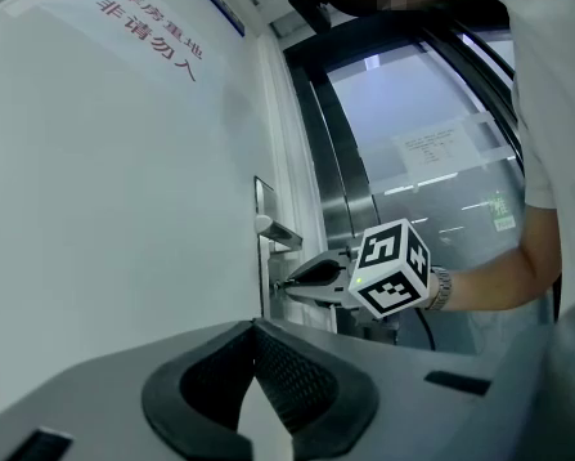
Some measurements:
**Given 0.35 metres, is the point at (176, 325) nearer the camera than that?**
Yes

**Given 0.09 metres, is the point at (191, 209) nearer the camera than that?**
No

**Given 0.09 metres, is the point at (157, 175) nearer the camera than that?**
No

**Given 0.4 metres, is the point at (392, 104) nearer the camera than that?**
No

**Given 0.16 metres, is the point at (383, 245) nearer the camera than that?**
No

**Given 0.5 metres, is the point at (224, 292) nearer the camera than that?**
Yes

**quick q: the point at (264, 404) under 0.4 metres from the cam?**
Yes

